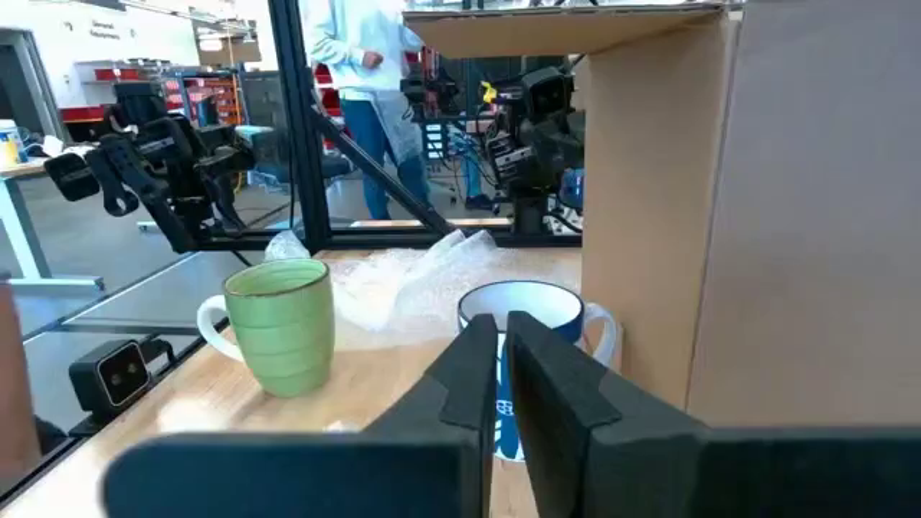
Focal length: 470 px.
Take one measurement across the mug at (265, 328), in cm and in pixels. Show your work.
True span ≈ 11.3 cm
Endpoints: (265, 264), (265, 389)
Apparent span = 389 − 264 = 125 px
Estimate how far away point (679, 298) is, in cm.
25.0
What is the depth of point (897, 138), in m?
0.187
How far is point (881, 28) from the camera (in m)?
0.177
